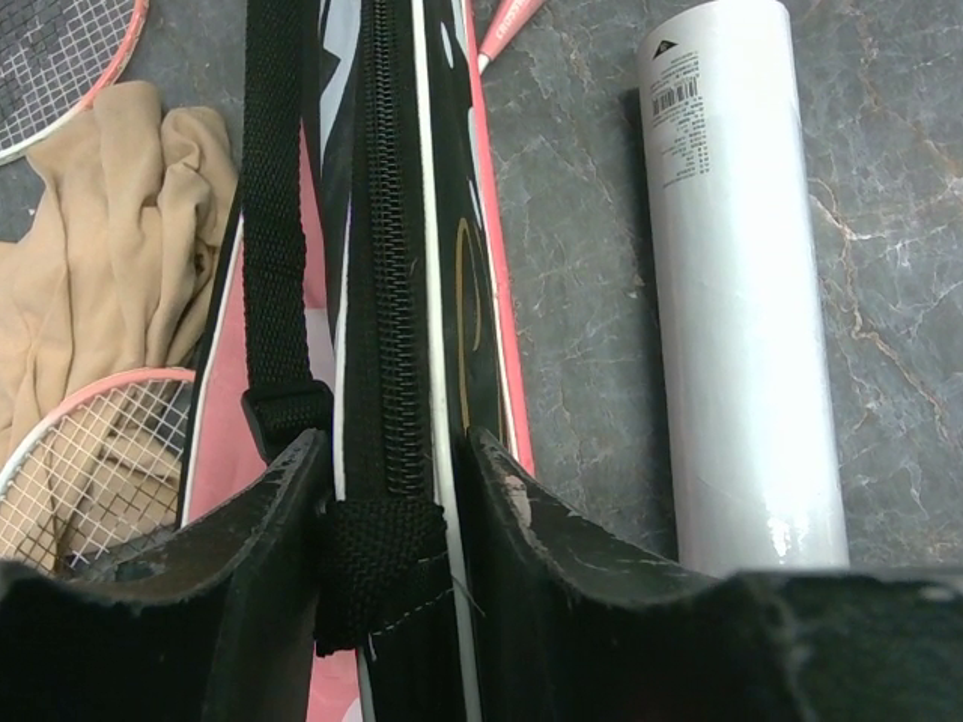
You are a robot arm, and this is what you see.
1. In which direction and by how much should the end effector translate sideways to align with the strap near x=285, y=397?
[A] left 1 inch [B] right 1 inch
A
